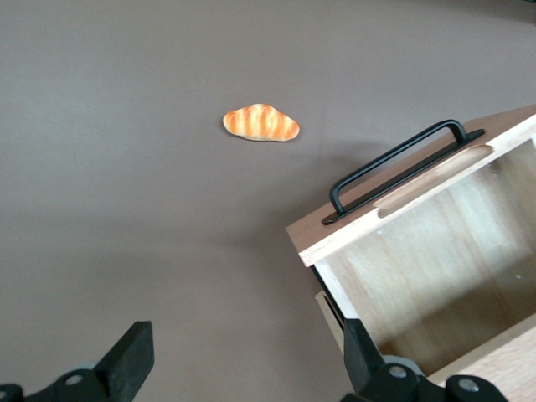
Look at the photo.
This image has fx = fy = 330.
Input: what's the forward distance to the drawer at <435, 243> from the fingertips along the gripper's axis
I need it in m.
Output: 0.252 meters.
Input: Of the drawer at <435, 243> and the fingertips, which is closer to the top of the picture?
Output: The drawer at <435, 243>.
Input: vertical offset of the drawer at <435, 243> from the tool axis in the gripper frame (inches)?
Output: Down by 1.5 inches.
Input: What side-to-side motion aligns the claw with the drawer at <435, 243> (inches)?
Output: Right by 9.0 inches.
